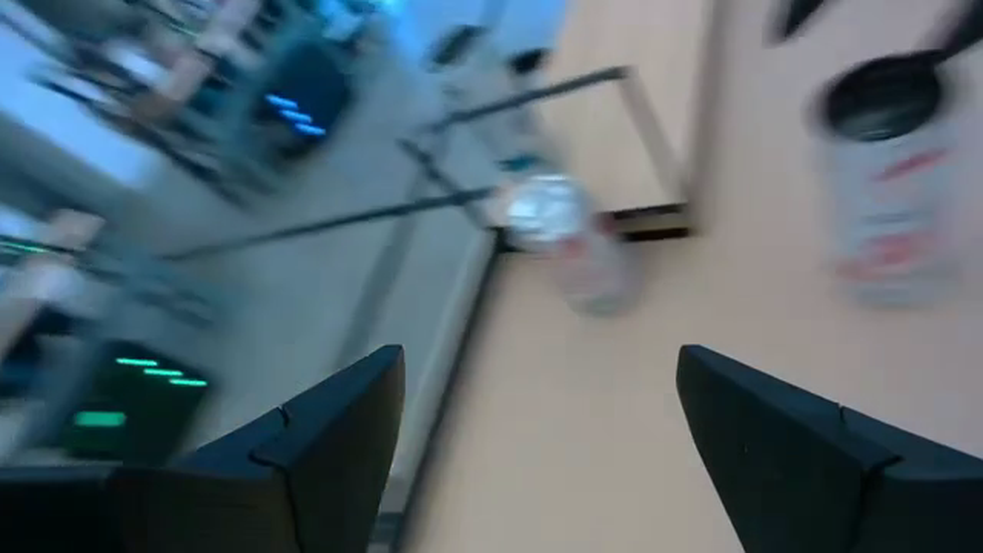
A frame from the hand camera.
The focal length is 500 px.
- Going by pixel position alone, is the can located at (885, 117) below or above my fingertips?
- Above.
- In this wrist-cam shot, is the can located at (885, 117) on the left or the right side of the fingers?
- Right.
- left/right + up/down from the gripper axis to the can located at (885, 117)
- 19.4 cm right; 4.8 cm up.
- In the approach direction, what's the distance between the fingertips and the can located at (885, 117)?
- 17.6 cm.
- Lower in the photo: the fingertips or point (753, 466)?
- Point (753, 466).
